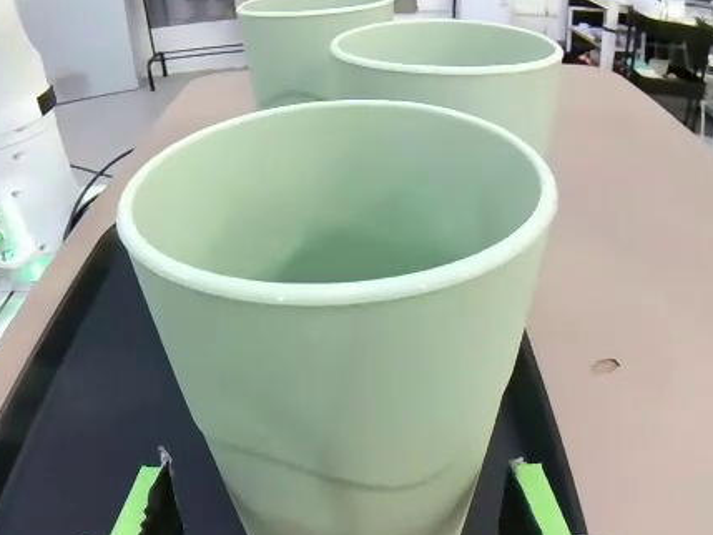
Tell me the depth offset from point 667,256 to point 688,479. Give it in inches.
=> Something like -5.9in.
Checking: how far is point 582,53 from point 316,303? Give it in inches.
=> The distance is about 133.3in.
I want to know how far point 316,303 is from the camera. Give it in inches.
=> Approximately 3.1in.
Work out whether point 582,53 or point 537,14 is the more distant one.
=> Point 537,14, I'd say.
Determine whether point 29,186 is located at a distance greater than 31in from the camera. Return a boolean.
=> False
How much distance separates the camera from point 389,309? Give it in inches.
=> Estimated at 3.1in.
